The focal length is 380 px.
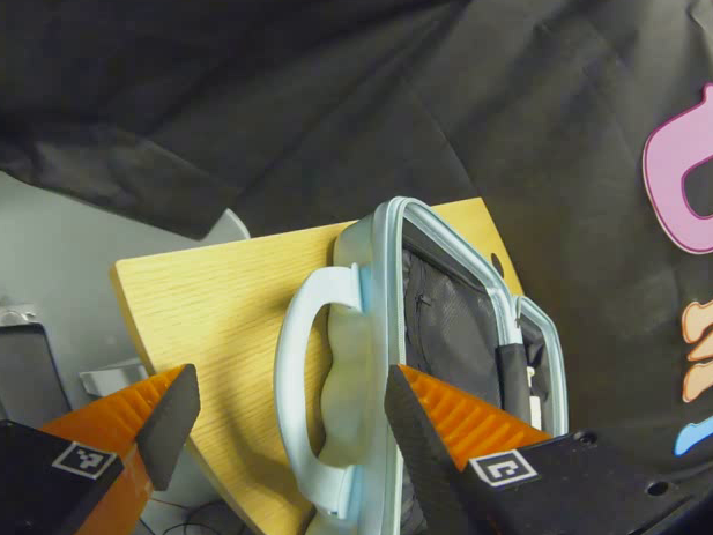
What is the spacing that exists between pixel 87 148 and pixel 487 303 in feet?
2.556

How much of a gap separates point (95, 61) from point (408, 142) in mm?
659

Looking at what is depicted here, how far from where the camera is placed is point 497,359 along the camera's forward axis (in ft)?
1.137

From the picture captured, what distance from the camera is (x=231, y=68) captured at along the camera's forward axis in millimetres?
538

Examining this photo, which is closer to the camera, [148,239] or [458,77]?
[458,77]

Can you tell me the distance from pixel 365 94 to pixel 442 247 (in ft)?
1.948

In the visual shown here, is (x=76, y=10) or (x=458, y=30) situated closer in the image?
(x=76, y=10)

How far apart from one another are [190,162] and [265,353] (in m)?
0.706

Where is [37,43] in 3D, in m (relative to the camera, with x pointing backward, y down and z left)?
(-0.280, -0.356, 0.448)

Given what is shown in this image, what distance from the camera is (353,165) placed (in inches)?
33.78

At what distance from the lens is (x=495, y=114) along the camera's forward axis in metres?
0.676

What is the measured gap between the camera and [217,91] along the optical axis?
584 mm

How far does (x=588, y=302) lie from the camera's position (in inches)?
26.73

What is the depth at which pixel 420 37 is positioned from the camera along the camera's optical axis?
0.612m

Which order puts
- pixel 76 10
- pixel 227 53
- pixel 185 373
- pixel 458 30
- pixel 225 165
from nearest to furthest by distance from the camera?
pixel 185 373, pixel 76 10, pixel 227 53, pixel 458 30, pixel 225 165

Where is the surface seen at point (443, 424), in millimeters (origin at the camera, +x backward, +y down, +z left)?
(-104, 55, -28)

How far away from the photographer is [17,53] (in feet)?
0.899
